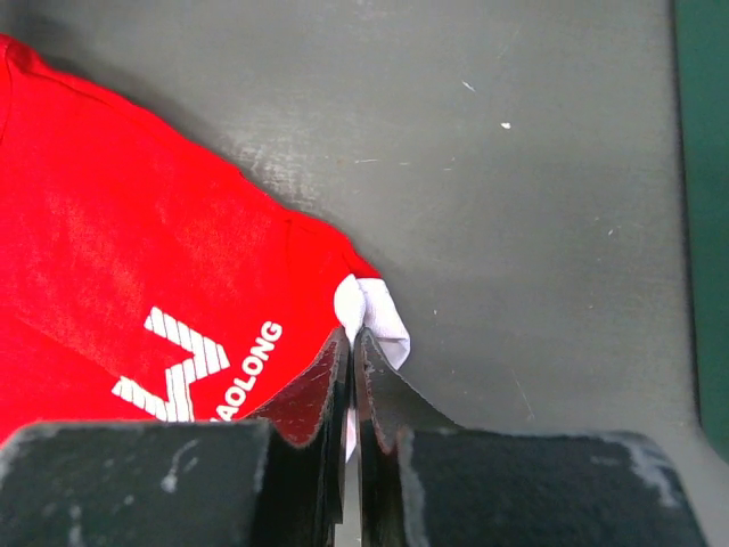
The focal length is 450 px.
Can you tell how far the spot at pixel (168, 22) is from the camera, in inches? 5.8 inches.
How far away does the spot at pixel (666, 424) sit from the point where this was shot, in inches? 6.6 inches.
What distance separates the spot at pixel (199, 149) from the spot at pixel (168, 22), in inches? 1.8 inches.
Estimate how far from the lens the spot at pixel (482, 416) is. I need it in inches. 6.6 inches.
